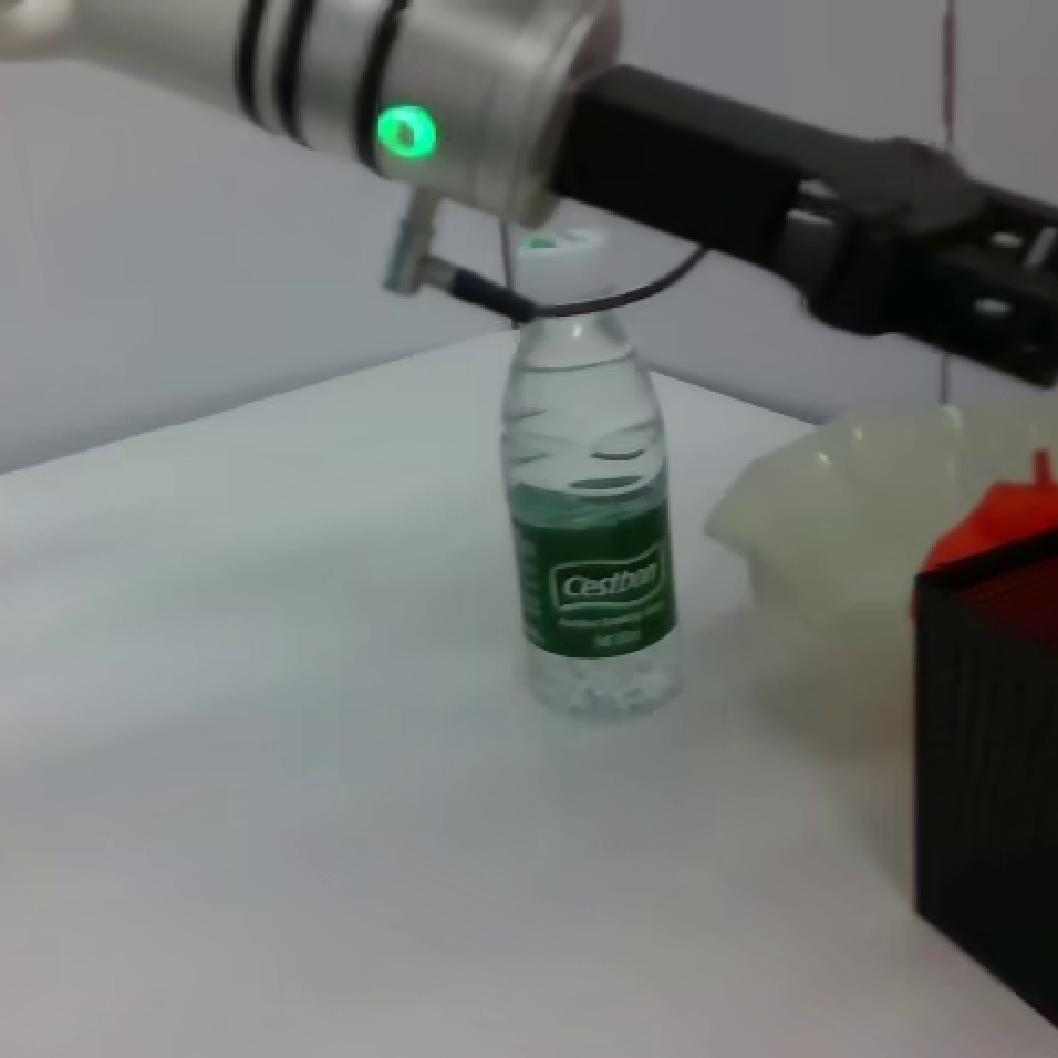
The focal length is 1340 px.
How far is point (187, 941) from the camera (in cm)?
43.5
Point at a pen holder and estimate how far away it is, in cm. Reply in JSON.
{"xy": [999, 751], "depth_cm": 34.0}
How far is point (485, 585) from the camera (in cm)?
63.3
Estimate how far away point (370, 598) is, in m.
0.64
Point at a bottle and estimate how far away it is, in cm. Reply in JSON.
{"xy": [592, 532], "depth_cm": 47.4}
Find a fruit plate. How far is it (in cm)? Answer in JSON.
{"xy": [822, 521], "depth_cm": 56.5}
